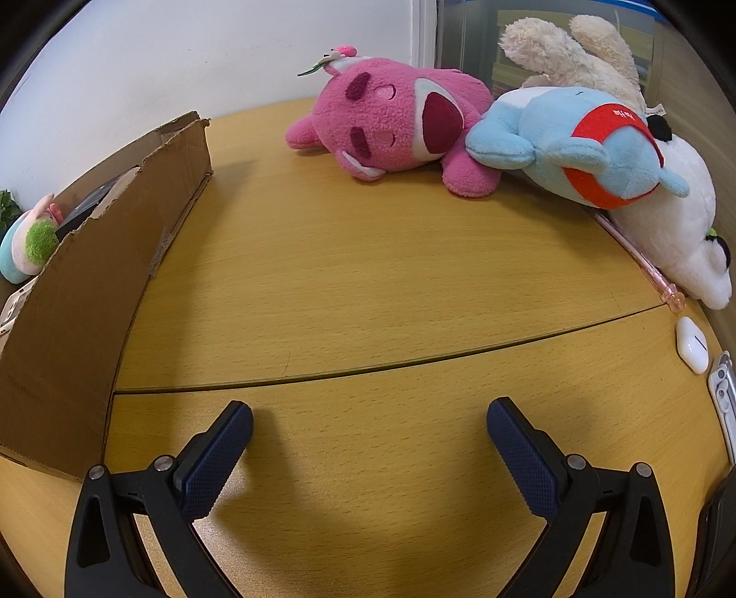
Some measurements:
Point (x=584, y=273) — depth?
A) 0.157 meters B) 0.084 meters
A
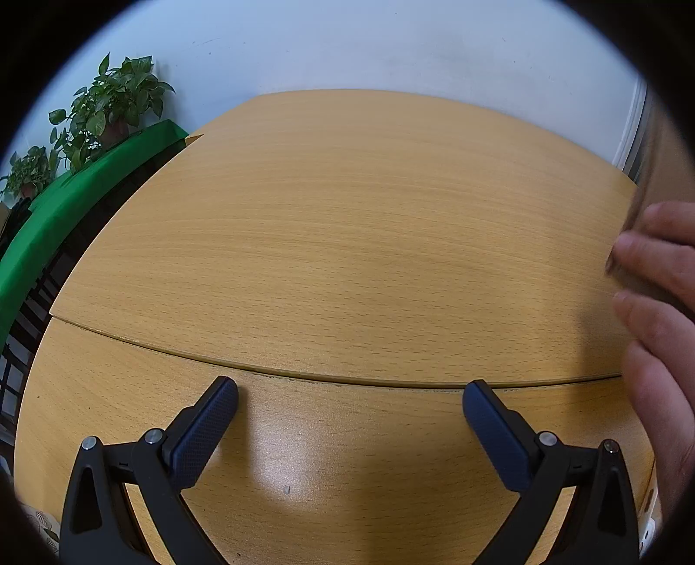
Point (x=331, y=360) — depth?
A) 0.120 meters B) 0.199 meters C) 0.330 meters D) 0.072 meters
A
